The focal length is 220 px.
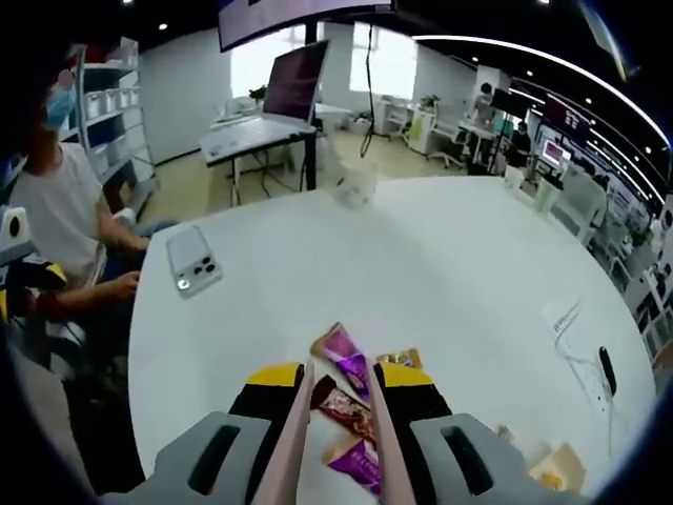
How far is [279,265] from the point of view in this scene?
0.975 ft

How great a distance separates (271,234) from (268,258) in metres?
0.055

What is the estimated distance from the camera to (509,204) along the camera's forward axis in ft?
1.701

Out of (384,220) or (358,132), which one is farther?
(358,132)

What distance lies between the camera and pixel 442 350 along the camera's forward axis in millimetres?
216

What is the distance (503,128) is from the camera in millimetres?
2268

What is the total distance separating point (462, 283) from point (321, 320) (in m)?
0.207

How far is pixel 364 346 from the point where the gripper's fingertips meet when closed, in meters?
0.101

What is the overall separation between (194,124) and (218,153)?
4115mm

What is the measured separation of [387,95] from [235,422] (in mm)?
5045

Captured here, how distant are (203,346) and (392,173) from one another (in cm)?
275.7

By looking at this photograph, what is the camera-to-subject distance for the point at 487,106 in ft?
8.356

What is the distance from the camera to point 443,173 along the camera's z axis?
2.754 meters

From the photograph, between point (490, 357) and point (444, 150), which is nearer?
point (490, 357)

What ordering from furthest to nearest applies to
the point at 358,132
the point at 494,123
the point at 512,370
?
the point at 358,132
the point at 494,123
the point at 512,370

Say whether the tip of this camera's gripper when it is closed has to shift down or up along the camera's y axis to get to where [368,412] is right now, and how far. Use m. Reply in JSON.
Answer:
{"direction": "down", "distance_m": 0.078}

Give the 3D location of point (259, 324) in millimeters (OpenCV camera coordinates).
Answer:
(-91, 72, 231)

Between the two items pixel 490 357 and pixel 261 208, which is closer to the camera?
pixel 490 357

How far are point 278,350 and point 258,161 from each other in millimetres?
2819

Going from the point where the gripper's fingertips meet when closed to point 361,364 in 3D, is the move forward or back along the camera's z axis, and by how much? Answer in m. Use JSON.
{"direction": "forward", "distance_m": 0.059}

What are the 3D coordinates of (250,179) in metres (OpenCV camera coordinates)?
(-1.028, -0.932, 2.301)

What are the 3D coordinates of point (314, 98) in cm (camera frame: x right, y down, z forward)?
(-5.7, -36.4, 40.2)

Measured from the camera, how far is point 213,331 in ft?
0.714

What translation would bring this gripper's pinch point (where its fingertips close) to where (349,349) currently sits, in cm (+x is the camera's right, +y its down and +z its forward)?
(-0.2, 2.9, 7.1)

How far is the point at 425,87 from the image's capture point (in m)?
3.744

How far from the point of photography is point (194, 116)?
273.4cm

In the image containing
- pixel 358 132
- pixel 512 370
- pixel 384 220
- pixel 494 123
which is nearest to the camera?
pixel 512 370
